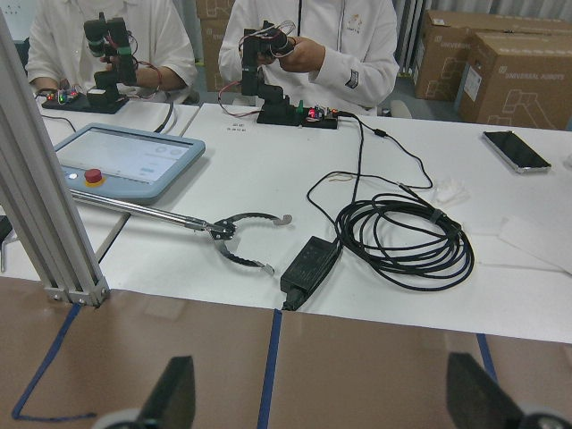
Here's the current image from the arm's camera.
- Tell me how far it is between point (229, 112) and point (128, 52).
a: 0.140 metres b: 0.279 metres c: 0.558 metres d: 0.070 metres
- b
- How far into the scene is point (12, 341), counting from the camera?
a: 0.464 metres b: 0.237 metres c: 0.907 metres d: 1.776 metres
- a
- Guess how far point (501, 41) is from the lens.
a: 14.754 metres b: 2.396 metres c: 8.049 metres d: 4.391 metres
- b
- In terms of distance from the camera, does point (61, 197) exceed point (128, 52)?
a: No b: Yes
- a
